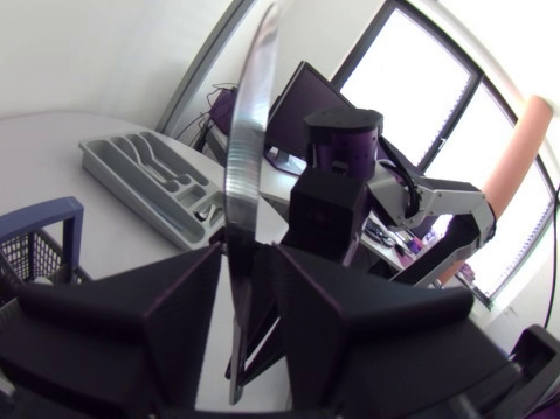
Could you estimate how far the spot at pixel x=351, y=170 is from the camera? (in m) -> 0.199 metres
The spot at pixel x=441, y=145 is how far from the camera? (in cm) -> 218.9 centimetres
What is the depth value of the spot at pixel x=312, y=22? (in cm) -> 181.0 centimetres
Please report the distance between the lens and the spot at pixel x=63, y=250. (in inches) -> 7.5 inches
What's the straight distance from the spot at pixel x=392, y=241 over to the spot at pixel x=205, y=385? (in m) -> 1.635 metres
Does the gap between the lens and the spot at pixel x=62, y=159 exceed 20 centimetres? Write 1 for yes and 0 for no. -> 1
